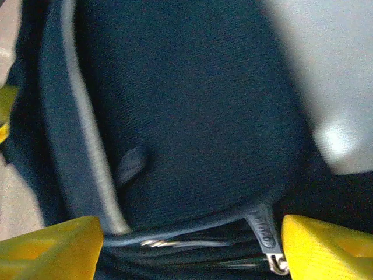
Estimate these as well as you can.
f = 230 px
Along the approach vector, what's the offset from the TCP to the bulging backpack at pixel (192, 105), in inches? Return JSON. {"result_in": 1.3}
